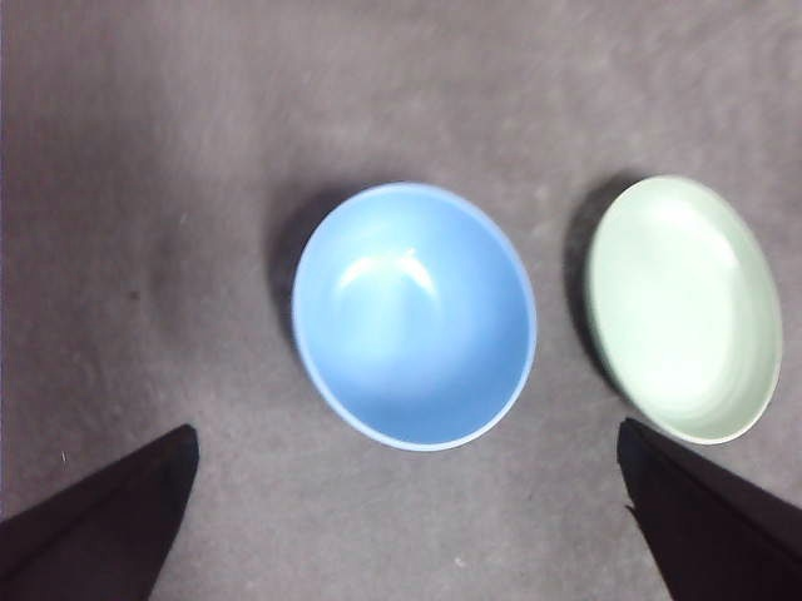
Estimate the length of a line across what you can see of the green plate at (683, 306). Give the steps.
Physical span ≈ 19.9 cm
Edge pixels: (641, 182), (727, 440)
Span in pixels = √((727 - 641)² + (440 - 182)²) = 272 px
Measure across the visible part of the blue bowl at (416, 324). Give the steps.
Physical span ≈ 14.0 cm
Edge pixels: (321, 223), (508, 410)
Span in pixels = √((508 - 321)² + (410 - 223)²) = 264 px
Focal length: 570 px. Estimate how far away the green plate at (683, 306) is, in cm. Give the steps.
Depth = focal length · physical span / span in pixels = 570 · 19.9 / 272 = 41.7 cm
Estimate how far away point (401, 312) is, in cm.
34.0
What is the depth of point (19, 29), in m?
0.282
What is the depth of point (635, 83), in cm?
48.3
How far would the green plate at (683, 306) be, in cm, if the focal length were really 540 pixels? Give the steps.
Depth = focal length · physical span / span in pixels = 540 · 19.9 / 272 = 39.5 cm
